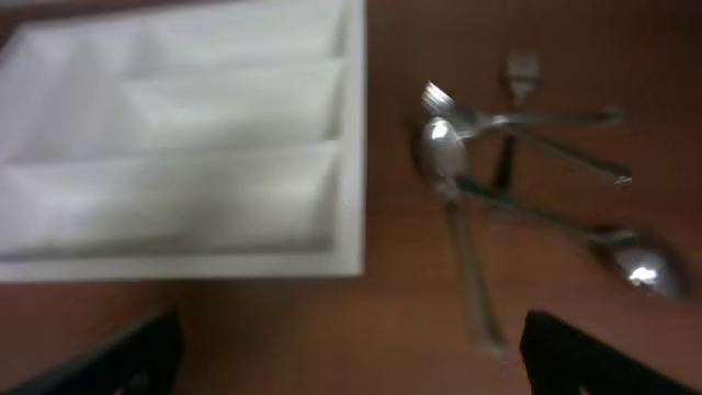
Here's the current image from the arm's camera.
Operator: If the photo were flipped vertically, which side would the silver spoon at (644, 263) be on, left or right?
Robot: Right
Operator: If the shiny metal utensil at (437, 147) drifted to the right in the image, would it gain clearance from the silver spoon at (644, 263)?
Robot: No
Operator: Which edge of the shiny metal utensil at (437, 147), right or left as the camera sees it, should a person grab to hold it at the end nearest the gripper?
Robot: Left
